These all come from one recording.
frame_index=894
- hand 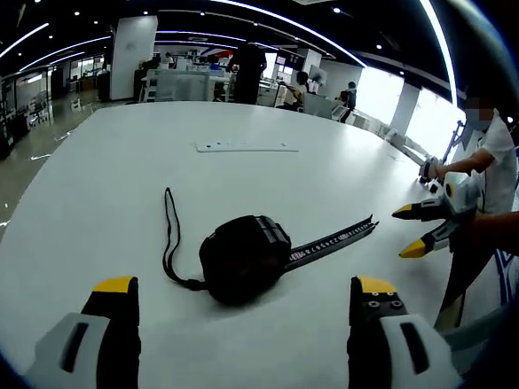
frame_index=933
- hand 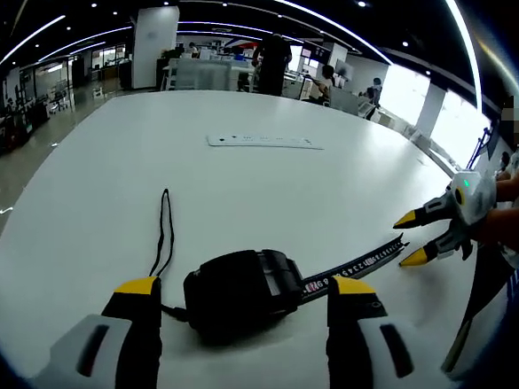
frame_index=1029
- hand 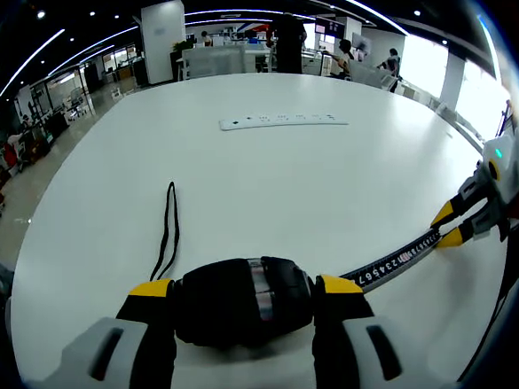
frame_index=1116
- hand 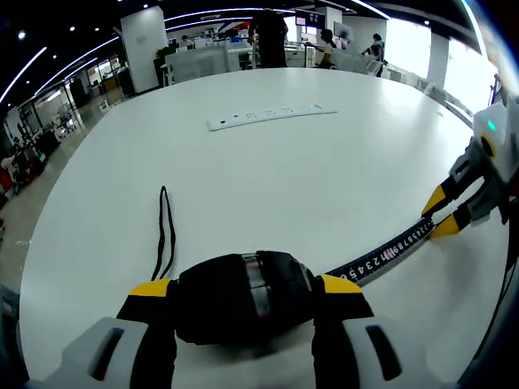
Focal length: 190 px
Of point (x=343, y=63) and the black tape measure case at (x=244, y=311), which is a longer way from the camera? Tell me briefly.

I think point (x=343, y=63).

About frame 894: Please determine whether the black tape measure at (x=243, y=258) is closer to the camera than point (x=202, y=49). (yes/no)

Yes

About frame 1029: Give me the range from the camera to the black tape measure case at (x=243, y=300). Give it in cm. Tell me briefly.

6.8 centimeters.

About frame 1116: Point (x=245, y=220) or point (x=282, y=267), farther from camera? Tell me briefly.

It would be point (x=245, y=220).

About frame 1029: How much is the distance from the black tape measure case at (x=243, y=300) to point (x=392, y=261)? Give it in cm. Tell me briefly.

The distance is about 17.3 centimeters.

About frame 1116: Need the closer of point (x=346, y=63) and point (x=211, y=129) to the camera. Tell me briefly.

I'd say point (x=211, y=129).

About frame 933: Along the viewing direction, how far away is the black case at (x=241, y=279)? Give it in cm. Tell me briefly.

Depth: 9.6 centimeters.

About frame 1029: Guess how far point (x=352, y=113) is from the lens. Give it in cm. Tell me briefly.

Its depth is about 45.4 centimeters.

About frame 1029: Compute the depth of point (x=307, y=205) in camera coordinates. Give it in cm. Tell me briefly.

21.3 centimeters, roughly.

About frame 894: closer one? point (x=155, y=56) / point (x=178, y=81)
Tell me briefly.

Point (x=178, y=81).

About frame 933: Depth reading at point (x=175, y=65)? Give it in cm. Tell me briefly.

Its depth is about 214.9 centimeters.

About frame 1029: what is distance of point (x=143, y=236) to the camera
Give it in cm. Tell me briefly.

It's about 17.4 centimeters away.

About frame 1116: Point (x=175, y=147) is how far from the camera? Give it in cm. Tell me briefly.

It's about 29.8 centimeters away.

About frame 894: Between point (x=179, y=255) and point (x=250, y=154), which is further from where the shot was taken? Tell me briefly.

Point (x=250, y=154) lies farther out.

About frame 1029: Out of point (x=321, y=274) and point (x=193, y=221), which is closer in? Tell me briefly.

Point (x=321, y=274) sits closer.

